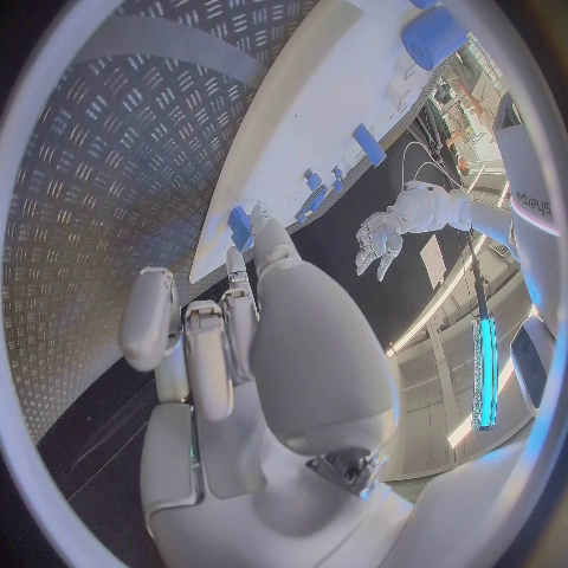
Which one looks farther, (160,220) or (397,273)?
(397,273)

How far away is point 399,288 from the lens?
40.85 inches

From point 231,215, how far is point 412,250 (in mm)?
1375

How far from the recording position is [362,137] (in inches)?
4.88

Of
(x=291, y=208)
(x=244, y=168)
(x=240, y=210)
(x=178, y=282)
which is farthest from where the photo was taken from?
(x=291, y=208)

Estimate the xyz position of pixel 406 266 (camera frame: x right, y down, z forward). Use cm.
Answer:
(98.4, -10.1, 100.2)

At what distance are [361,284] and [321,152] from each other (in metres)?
1.125

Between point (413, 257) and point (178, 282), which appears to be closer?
point (178, 282)

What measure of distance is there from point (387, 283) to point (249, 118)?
1.296 m

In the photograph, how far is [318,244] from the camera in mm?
1094

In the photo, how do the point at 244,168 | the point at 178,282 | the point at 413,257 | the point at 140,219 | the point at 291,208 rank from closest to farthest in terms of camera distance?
the point at 140,219
the point at 244,168
the point at 178,282
the point at 291,208
the point at 413,257

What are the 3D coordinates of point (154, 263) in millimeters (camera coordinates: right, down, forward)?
(-92, -12, 96)

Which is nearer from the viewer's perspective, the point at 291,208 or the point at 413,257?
the point at 291,208

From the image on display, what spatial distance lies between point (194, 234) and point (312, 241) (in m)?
1.048

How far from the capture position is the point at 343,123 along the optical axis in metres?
0.099

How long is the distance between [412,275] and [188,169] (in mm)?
1440

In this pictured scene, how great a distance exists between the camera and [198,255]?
13.7cm

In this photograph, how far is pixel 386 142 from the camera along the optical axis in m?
0.401

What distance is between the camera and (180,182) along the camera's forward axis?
0.068 metres

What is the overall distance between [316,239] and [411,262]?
77.8 cm

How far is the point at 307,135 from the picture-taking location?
0.284 ft

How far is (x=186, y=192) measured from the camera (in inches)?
3.03

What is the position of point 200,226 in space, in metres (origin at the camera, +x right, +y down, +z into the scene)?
(-0.062, -0.036, 0.115)
